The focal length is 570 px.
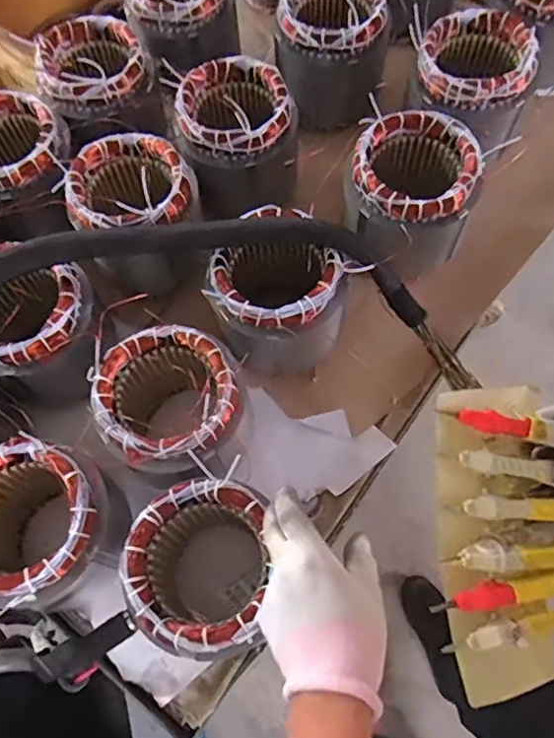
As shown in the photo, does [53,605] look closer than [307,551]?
No

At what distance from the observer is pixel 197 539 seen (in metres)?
0.641

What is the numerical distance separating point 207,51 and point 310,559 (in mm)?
736

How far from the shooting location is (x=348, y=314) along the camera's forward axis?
733 mm

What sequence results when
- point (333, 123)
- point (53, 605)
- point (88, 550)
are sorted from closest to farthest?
point (88, 550) → point (53, 605) → point (333, 123)

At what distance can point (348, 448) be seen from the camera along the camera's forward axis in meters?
0.678

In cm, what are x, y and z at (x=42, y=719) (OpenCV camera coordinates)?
(-31.7, 47.5, 74.6)

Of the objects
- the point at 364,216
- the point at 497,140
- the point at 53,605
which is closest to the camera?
the point at 53,605

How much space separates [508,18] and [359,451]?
587 millimetres

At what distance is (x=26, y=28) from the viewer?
5.415 ft

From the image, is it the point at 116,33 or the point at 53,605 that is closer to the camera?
the point at 53,605

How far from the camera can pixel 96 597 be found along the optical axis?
0.634 meters

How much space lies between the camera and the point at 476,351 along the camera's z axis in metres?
1.700

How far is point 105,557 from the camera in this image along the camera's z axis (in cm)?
54.9

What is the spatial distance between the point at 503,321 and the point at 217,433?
1397 millimetres

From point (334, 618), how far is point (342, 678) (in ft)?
0.120

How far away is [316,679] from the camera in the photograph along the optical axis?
37.5 centimetres

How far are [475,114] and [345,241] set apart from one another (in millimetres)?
305

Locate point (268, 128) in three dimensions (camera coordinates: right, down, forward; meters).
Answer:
(-0.012, -0.294, 0.703)

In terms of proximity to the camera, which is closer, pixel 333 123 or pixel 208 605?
pixel 208 605

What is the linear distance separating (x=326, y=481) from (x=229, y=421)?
17.0cm

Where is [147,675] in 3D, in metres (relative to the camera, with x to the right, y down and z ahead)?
(-0.139, 0.327, 0.592)

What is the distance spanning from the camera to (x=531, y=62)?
0.707 metres
